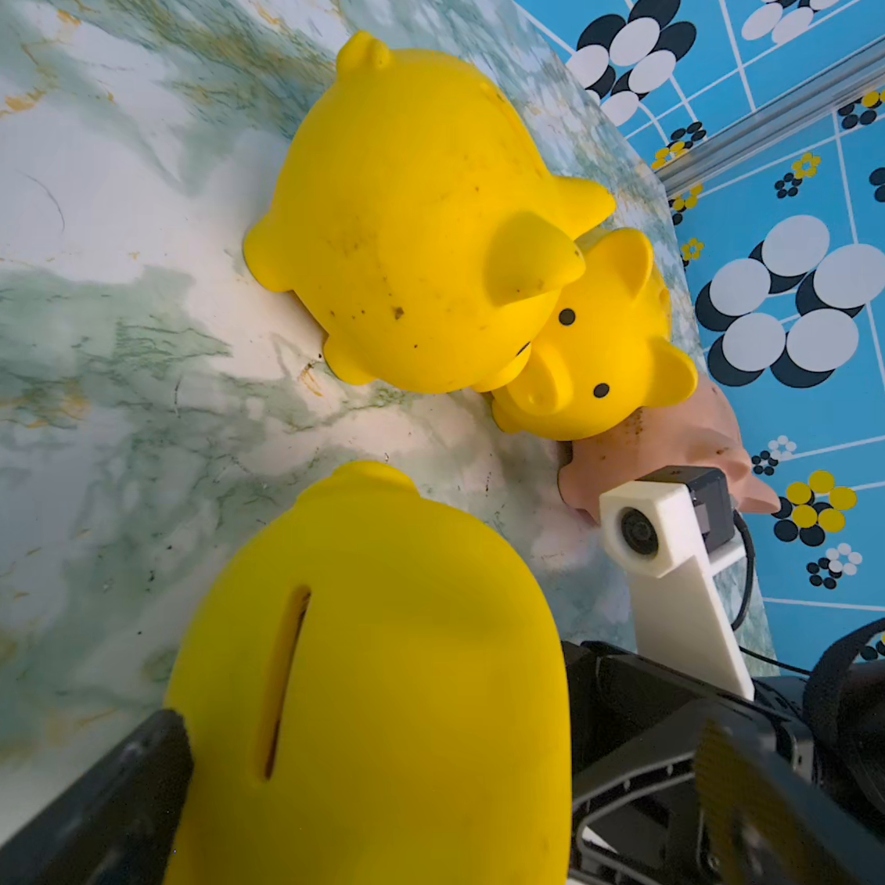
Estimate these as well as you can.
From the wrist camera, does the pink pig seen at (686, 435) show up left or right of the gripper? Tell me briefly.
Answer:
Confirmed: right.
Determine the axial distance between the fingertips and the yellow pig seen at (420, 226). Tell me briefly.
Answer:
11.2 centimeters forward.
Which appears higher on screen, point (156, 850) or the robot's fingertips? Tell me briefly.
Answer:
In the photo, the robot's fingertips appear higher than point (156, 850).
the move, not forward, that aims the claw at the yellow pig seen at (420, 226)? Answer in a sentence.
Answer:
You'd go 0.4 centimeters left and 7.0 centimeters up.
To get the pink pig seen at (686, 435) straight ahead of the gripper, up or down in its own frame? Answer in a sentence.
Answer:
Go down.
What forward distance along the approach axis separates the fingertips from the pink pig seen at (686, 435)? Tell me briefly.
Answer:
20.5 centimeters ahead.
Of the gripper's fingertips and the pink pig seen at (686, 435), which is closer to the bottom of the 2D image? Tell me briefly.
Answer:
The gripper's fingertips are nearer the bottom of the 2D image than the pink pig seen at (686, 435).
